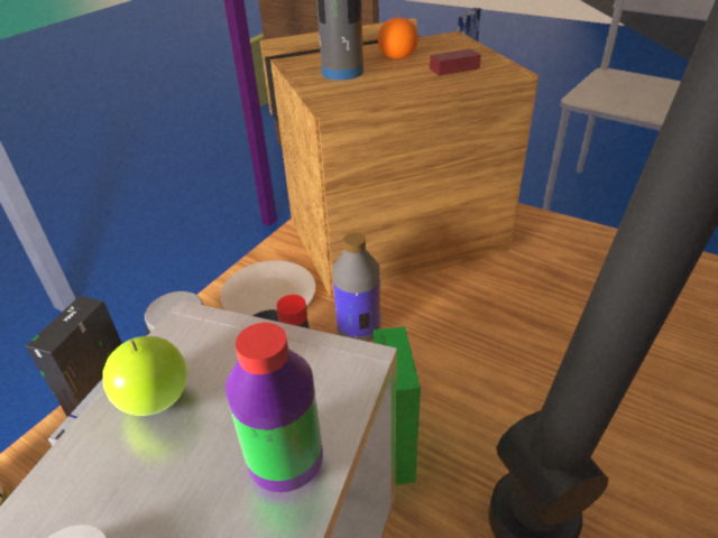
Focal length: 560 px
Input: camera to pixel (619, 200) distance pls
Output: 2314 mm.
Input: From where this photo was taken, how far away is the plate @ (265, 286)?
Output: 940 mm.
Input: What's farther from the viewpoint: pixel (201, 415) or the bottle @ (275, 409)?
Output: Pixel (201, 415).
